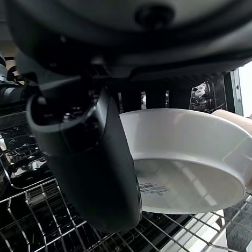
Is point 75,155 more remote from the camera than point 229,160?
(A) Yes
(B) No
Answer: B
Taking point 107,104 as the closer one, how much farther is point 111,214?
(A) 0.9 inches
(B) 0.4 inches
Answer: A
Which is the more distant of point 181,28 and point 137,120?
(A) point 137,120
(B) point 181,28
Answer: A
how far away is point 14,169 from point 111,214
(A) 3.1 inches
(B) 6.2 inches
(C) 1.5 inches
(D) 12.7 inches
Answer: B
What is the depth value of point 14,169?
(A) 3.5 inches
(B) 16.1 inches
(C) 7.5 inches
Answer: C
